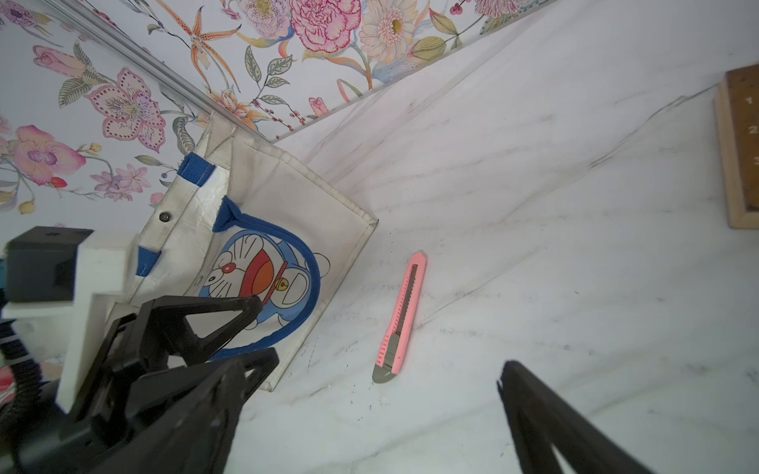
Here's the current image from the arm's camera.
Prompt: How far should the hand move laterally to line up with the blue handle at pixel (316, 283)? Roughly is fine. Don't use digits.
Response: left seventy-nine millimetres

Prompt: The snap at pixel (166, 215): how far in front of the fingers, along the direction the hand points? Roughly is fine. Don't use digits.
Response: two hundred seventy-eight millimetres

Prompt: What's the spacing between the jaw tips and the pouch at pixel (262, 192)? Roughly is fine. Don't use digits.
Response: two hundred seventy-seven millimetres

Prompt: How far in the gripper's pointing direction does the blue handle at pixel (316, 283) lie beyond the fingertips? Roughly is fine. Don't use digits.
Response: two hundred thirty-five millimetres

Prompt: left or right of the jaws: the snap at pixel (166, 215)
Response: left

